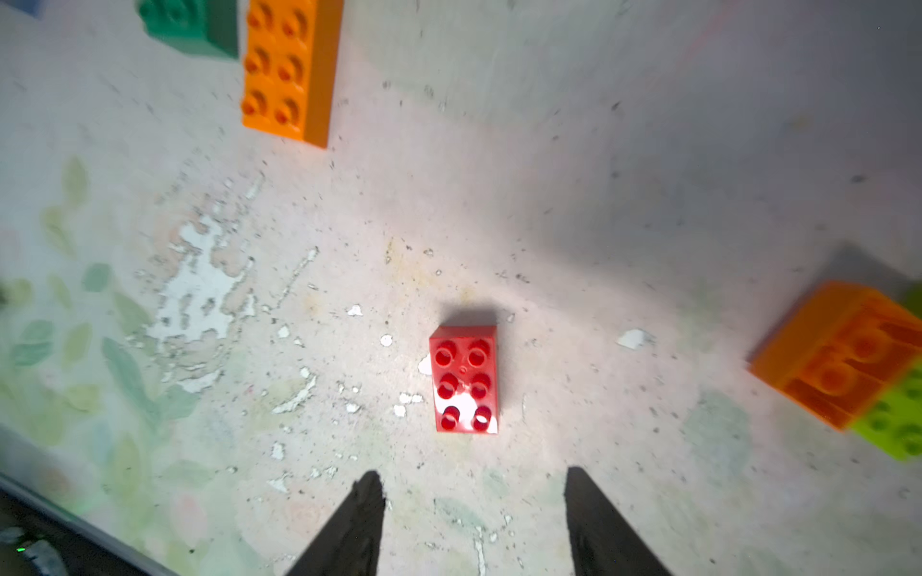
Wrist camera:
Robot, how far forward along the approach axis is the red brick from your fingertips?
About 5.8 cm.
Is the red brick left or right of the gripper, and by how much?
Left by 0.1 cm.
